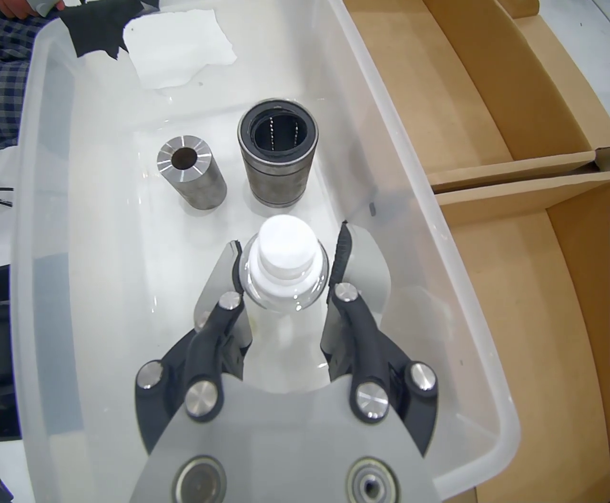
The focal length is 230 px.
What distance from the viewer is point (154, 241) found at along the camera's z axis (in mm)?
194

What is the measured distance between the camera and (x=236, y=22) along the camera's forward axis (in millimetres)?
155

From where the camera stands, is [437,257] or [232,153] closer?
[437,257]

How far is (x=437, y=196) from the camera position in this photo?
143 millimetres

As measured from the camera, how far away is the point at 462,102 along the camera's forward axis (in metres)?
0.245

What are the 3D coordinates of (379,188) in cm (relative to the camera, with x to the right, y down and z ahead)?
(5.1, -3.4, 14.0)

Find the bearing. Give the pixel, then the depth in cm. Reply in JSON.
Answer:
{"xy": [278, 156], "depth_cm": 13.9}

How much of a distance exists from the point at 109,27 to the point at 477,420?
12.27 inches

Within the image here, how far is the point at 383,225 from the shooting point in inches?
5.65

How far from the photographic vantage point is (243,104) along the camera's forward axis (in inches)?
8.83

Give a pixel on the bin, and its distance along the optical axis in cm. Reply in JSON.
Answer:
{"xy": [118, 267], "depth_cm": 18.4}

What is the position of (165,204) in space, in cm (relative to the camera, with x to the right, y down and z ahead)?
(-11.7, -3.5, 20.2)

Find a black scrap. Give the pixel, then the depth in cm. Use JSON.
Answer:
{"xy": [101, 24], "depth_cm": 13.2}

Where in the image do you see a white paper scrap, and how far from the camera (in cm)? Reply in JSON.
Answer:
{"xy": [177, 47], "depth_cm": 16.1}

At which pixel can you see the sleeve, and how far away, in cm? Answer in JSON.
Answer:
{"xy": [193, 173], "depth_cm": 15.5}

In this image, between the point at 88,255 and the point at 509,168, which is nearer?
the point at 509,168

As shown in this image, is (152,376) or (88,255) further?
(88,255)

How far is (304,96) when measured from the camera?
0.741 ft

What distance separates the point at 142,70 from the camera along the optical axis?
0.552 feet

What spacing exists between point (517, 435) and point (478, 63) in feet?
1.162

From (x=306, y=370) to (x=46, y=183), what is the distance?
9.46 inches
